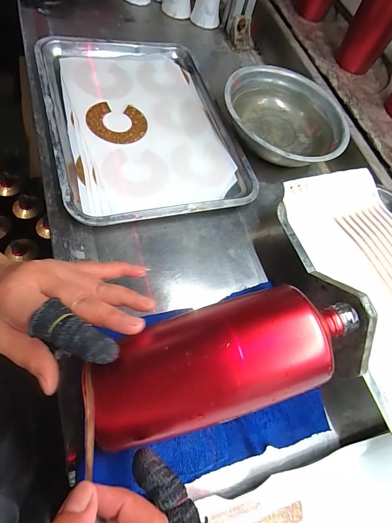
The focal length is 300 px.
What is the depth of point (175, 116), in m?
0.421
